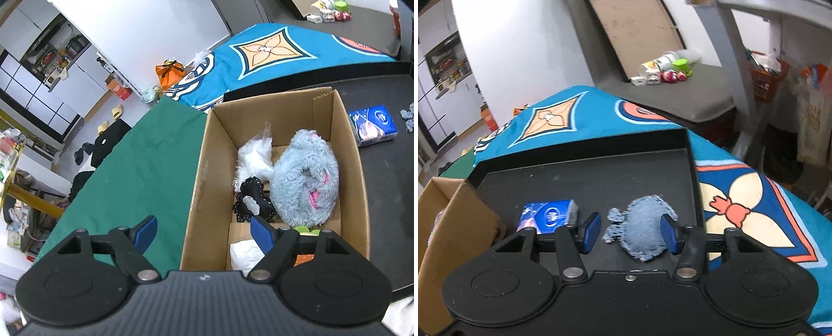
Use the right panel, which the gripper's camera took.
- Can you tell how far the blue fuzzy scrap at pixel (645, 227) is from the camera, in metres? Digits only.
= 0.159
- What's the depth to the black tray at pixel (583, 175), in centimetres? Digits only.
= 24.6
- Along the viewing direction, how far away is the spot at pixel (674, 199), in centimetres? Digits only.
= 19.3
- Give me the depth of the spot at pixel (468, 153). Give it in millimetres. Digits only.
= 430
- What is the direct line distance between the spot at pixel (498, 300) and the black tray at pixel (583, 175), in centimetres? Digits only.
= 21.4
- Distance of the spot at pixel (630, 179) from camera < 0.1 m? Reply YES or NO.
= NO
